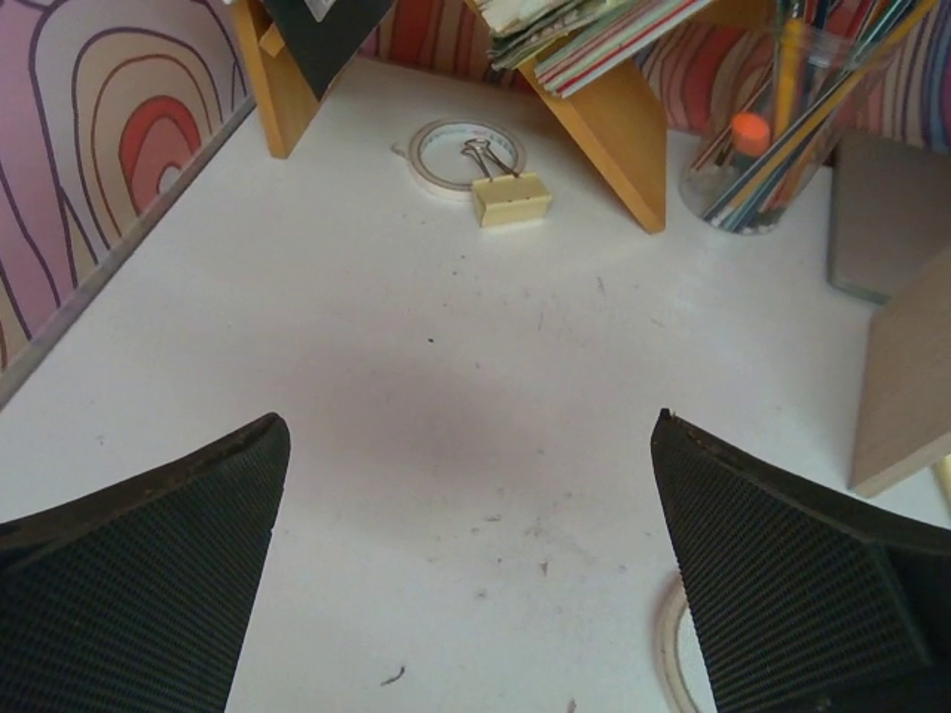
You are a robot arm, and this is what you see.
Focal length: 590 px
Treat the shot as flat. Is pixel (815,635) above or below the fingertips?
below

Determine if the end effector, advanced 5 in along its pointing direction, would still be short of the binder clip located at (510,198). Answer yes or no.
yes

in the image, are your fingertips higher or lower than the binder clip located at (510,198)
lower

